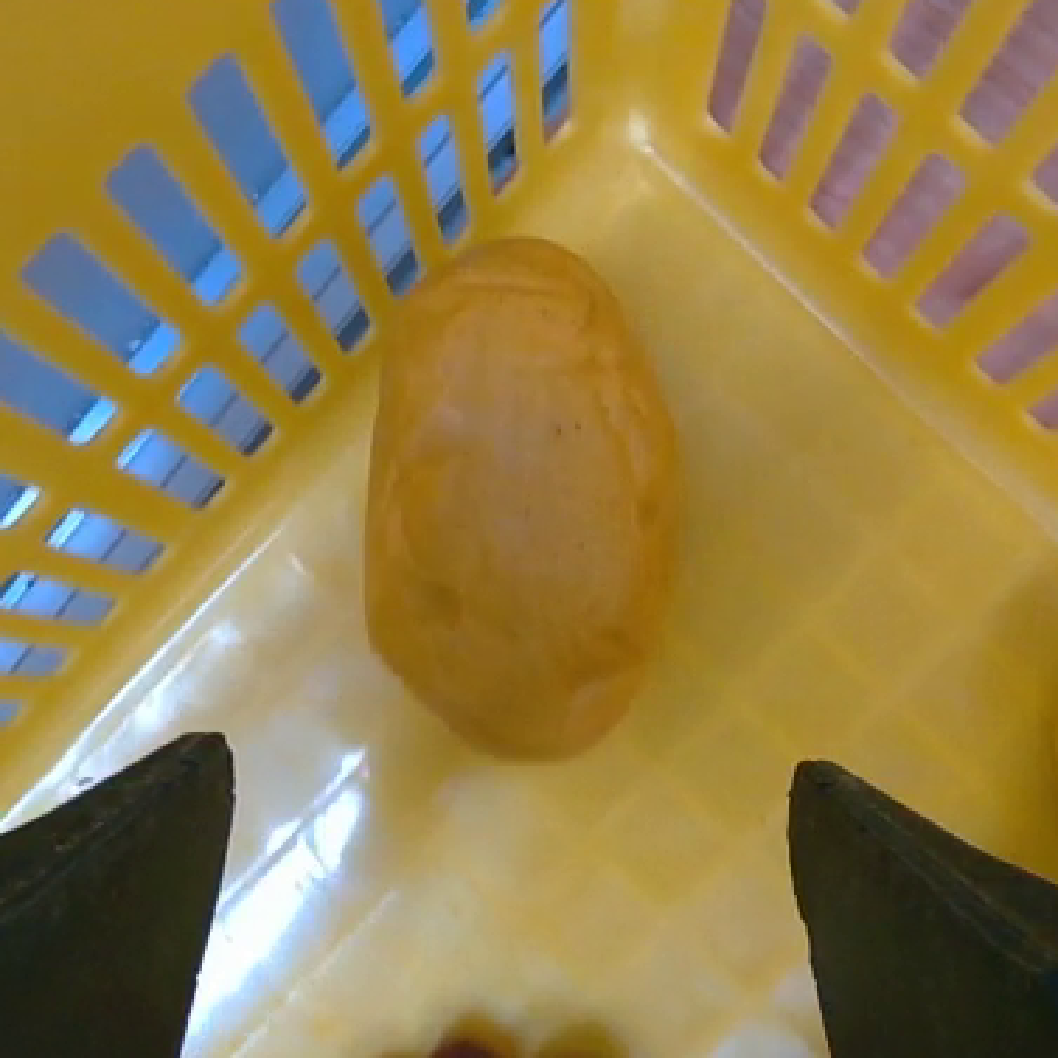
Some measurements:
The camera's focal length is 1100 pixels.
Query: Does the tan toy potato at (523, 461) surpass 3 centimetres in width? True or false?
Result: True
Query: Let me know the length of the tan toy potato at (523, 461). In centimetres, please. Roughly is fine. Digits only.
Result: 9
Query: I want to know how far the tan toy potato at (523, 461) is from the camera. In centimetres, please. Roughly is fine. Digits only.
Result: 18
